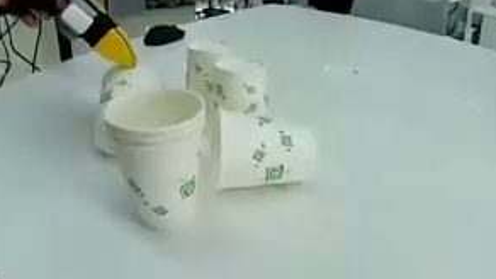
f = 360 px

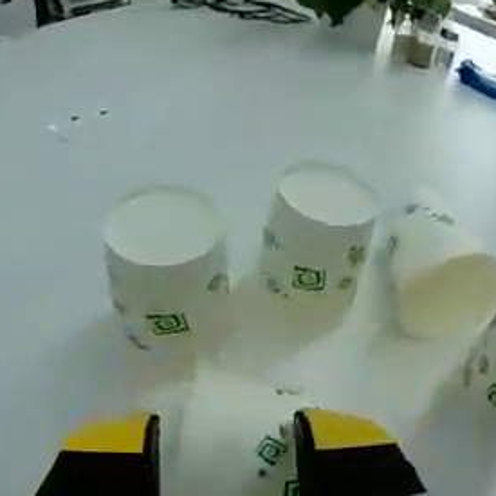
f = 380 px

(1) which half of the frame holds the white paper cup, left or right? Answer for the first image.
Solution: left
